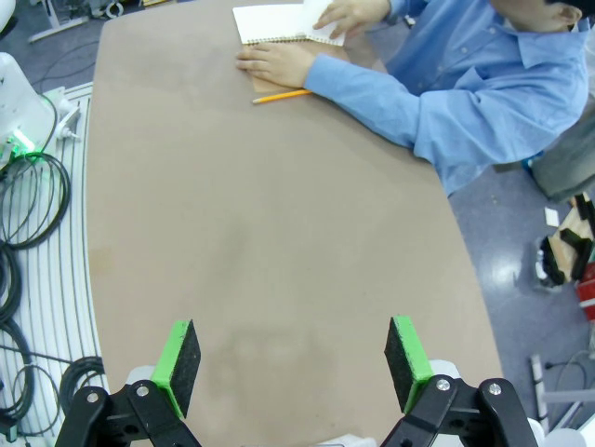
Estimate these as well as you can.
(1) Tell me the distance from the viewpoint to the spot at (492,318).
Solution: It's about 1451 millimetres away.
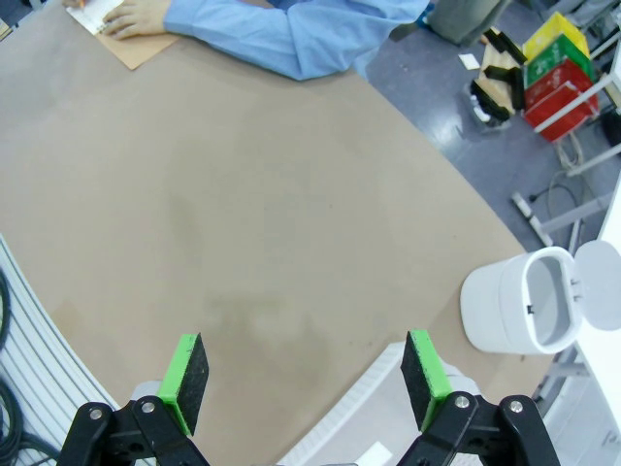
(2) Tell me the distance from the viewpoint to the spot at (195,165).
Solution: It's about 454 millimetres away.
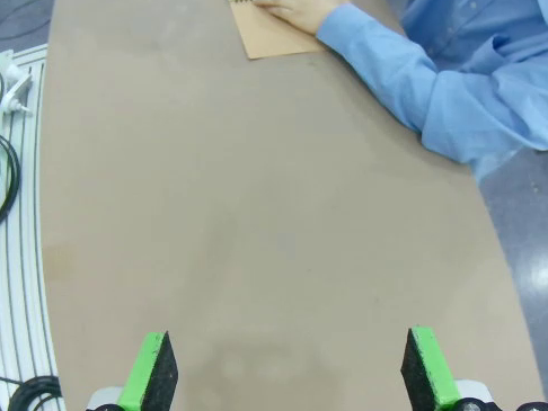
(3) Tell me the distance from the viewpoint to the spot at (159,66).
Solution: It's about 565 millimetres away.
